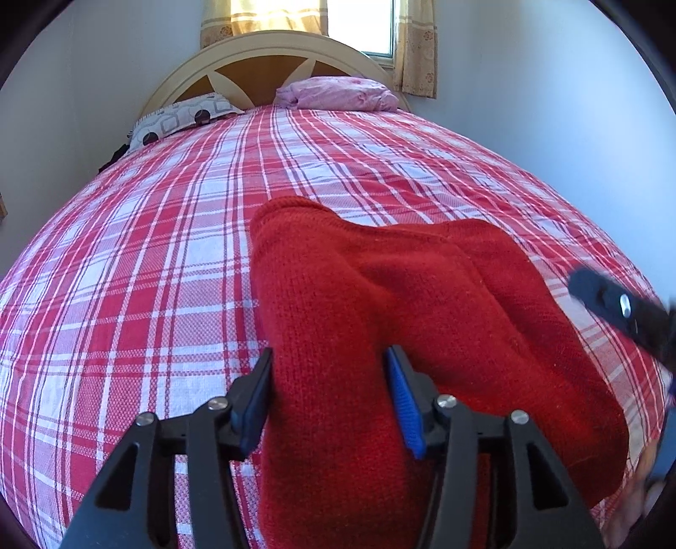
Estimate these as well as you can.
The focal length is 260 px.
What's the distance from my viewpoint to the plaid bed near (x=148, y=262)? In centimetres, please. 24.3
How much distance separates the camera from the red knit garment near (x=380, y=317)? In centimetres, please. 13.8
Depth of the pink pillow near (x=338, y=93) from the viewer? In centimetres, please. 96.8
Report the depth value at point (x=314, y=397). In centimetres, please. 9.6
